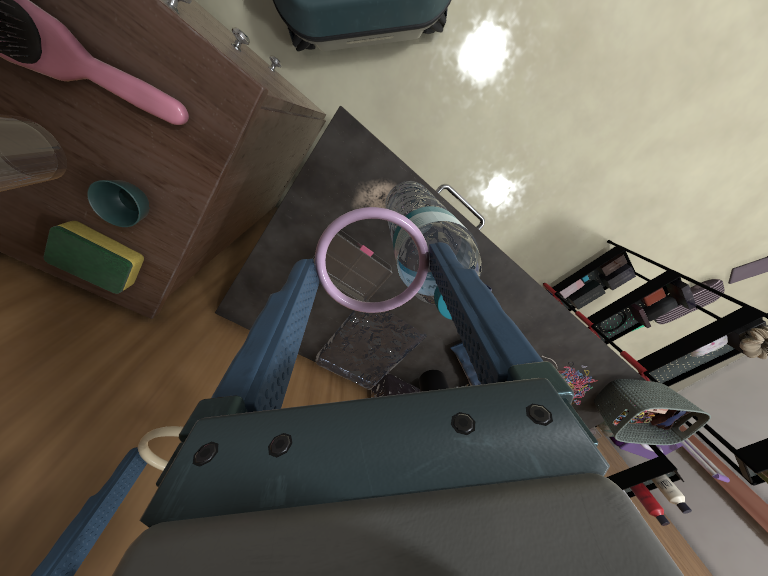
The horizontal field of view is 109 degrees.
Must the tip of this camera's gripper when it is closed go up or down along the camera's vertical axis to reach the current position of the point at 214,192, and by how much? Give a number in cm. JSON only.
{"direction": "up", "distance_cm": 11.7}

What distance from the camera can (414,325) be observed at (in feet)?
2.008

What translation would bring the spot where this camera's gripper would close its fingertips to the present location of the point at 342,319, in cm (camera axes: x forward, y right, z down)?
(42.6, -8.3, 8.3)

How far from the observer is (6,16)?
0.265 meters

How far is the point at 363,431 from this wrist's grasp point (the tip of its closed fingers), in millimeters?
120

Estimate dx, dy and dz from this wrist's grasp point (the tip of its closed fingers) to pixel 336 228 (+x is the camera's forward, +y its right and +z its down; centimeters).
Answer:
(-2.0, -1.9, -1.7)

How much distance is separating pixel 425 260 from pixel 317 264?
63mm

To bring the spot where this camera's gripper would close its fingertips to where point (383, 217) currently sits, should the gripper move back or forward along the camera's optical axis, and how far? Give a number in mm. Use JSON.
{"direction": "back", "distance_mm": 22}

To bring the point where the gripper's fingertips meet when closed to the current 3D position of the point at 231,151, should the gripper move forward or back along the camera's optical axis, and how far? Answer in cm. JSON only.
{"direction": "forward", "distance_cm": 18.5}

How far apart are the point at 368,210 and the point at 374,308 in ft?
0.205

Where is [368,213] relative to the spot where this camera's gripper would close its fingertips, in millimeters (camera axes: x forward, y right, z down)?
(-23, -1, -24)

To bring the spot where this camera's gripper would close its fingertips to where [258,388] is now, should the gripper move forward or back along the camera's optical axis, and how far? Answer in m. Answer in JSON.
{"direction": "back", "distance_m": 0.085}

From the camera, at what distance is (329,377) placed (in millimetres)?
651

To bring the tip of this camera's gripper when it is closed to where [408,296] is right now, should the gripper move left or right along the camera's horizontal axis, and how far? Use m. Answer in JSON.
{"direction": "right", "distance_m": 0.022}

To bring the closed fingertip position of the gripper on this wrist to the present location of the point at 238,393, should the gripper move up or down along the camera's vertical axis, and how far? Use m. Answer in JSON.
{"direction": "down", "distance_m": 0.046}

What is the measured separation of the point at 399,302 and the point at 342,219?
0.205 ft

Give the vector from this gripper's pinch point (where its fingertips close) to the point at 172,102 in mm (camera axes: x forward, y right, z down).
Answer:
(143, -233, -195)

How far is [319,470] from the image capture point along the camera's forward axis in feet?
0.164

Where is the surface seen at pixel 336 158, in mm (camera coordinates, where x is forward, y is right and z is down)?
(435, -75, -205)

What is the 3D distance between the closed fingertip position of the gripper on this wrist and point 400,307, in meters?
0.424
